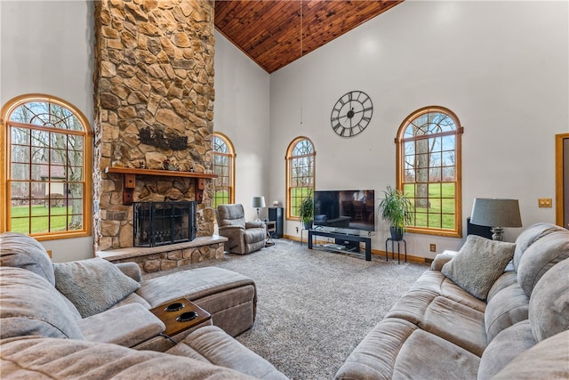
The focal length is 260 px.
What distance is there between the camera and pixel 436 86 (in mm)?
4371

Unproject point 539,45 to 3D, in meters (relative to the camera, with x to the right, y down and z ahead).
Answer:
(3.55, -2.00, 3.57)

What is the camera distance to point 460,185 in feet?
13.6

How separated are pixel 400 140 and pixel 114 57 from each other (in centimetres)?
496

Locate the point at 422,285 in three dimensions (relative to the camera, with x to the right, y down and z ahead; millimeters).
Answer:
(1112, 765, 2062)

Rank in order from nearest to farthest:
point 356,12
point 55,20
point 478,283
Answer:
point 478,283, point 55,20, point 356,12

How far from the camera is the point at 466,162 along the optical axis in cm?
409

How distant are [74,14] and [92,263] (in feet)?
14.3

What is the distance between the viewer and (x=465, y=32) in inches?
162

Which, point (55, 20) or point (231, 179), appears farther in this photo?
point (231, 179)

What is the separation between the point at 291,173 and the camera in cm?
674

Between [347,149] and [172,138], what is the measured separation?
3.45 m

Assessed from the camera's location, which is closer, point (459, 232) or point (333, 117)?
point (459, 232)

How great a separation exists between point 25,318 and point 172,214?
3747 mm

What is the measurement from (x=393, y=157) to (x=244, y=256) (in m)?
3.39

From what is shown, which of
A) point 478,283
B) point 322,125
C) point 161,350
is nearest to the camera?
point 161,350

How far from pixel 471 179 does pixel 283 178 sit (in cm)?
410

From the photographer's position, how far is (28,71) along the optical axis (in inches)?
147

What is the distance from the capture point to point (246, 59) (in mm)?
6699

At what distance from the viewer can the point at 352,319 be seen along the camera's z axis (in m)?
2.47

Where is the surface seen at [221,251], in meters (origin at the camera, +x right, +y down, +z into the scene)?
(-1.16, 1.14, 4.75)

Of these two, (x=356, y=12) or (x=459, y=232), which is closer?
(x=459, y=232)

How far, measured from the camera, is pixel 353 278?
367 centimetres
